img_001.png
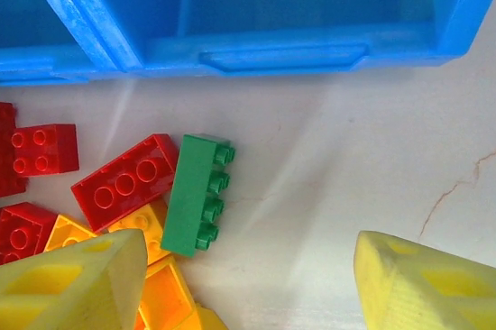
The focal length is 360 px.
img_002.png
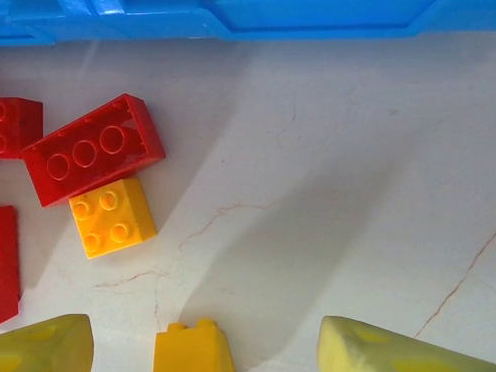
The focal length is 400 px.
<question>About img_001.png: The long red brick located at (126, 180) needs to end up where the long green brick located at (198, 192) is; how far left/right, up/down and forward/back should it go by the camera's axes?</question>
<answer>Right 4.4 cm, down 0.3 cm, back 1.9 cm</answer>
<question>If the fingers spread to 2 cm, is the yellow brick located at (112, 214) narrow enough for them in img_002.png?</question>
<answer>No</answer>
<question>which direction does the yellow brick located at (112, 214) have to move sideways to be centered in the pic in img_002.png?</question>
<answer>Right</answer>
